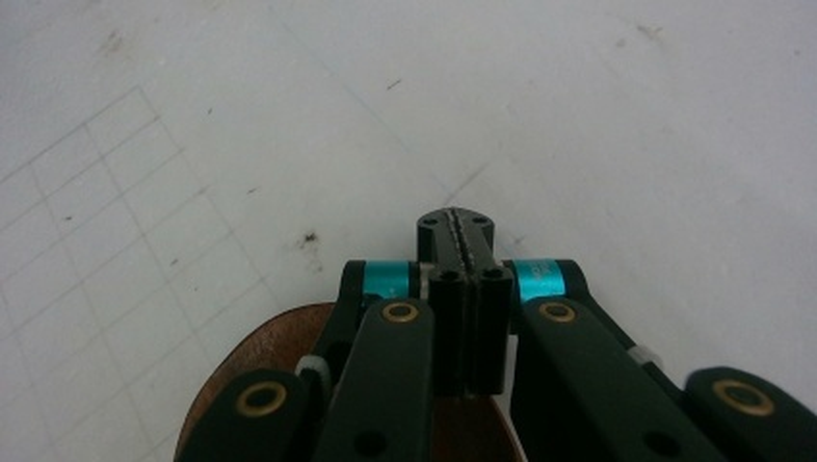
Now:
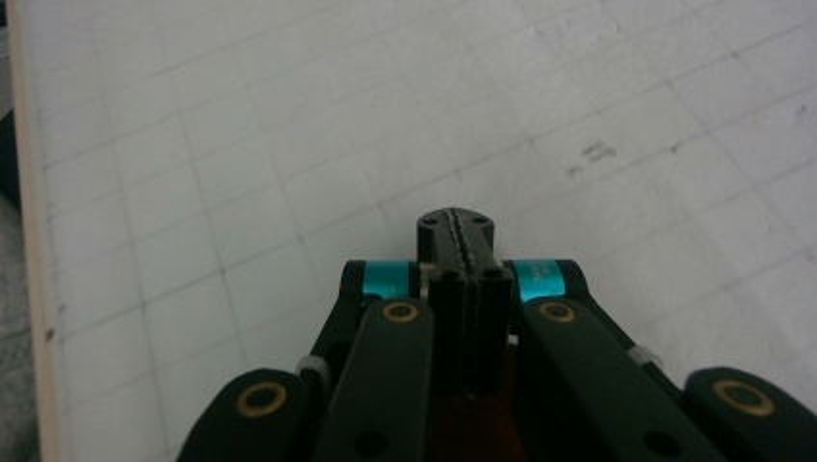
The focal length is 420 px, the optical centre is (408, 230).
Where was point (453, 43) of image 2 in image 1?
out of view
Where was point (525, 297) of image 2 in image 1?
on the gripper
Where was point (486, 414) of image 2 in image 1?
moved
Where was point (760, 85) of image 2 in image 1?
out of view
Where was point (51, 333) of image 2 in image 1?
out of view
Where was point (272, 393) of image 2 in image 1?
on the gripper
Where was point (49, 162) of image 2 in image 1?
out of view
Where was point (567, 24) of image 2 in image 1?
out of view
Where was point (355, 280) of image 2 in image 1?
on the gripper
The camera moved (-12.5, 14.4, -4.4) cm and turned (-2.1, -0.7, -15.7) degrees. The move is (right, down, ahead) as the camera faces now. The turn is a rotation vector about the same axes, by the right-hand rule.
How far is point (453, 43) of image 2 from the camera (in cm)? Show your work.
In image 1: out of view, so can't triangulate
Estimated depth ≈ 13.8 cm
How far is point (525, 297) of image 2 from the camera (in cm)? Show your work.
In image 1: it moves with the camera, so can't triangulate
Estimated depth ≈ 7.3 cm
